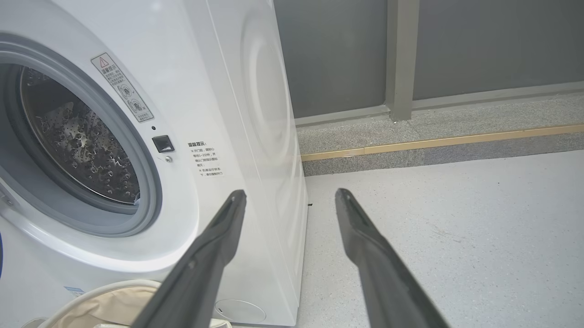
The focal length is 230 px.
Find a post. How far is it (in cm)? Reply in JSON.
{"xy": [398, 58], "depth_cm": 95.0}
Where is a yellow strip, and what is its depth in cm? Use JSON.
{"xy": [433, 143], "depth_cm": 88.1}
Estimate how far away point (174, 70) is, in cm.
22.1
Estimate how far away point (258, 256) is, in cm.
35.3
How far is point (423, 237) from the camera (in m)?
0.644
